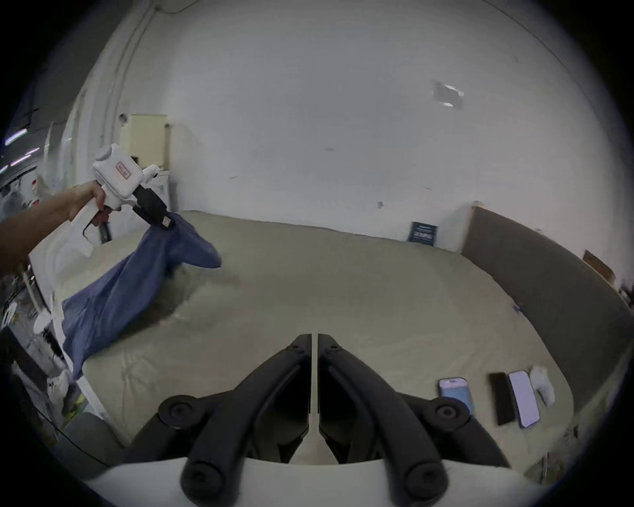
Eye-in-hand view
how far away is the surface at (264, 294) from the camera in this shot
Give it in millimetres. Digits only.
482
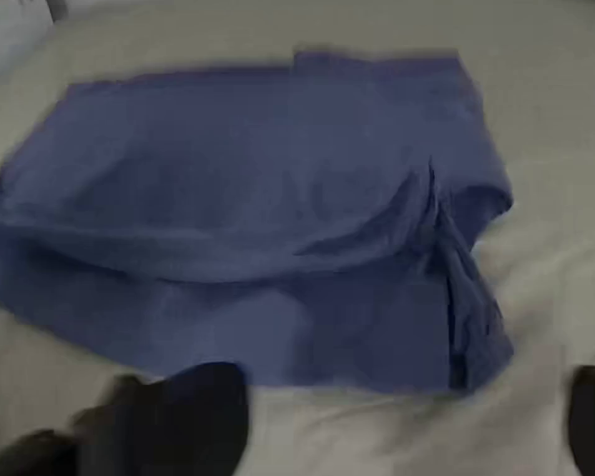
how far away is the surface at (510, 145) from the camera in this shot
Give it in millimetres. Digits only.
266
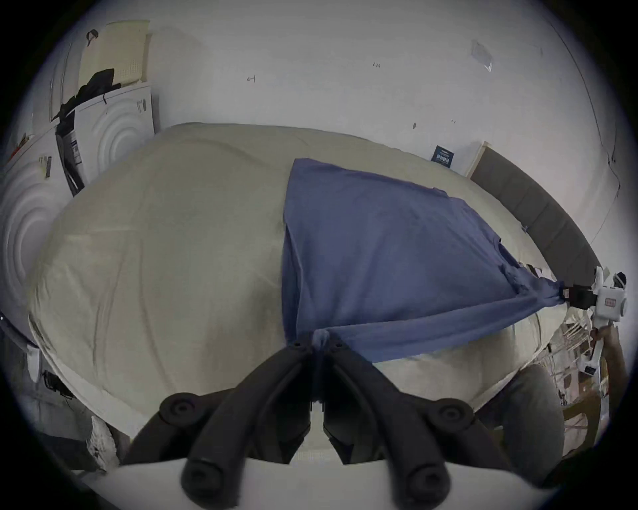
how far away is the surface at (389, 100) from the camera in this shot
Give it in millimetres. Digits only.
776
